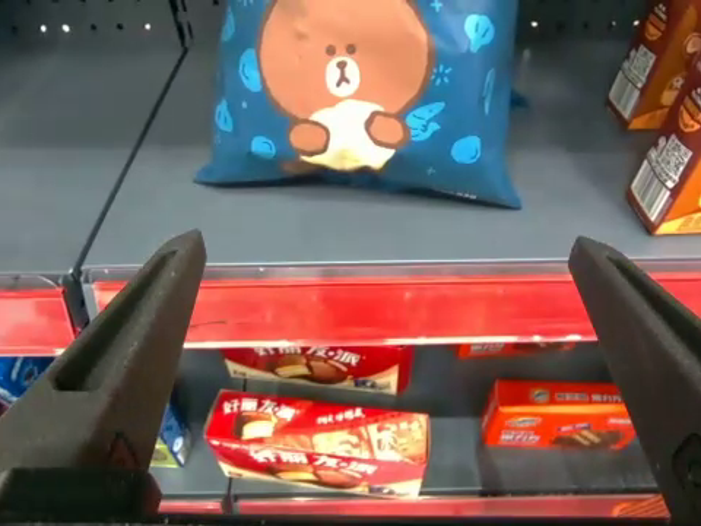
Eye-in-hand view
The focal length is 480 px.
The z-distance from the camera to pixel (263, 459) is 0.532m.
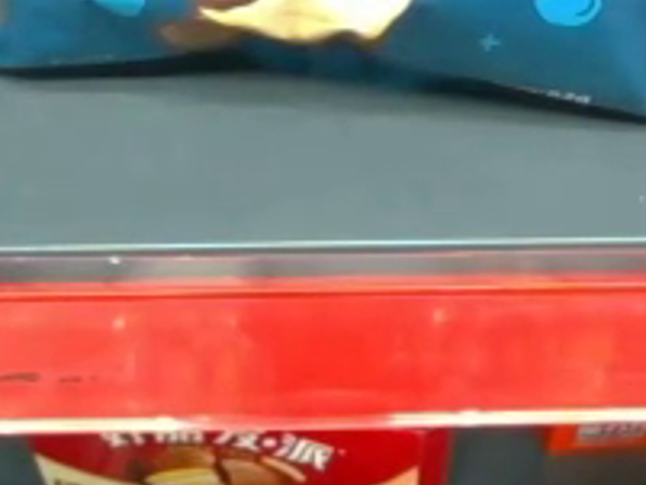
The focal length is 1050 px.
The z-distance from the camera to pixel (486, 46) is 0.275m.
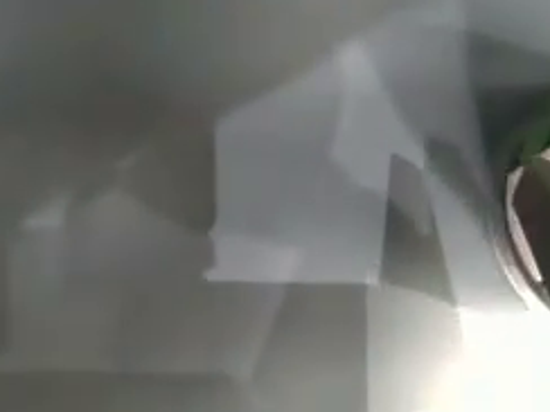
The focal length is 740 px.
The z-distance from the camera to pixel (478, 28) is 0.191m.
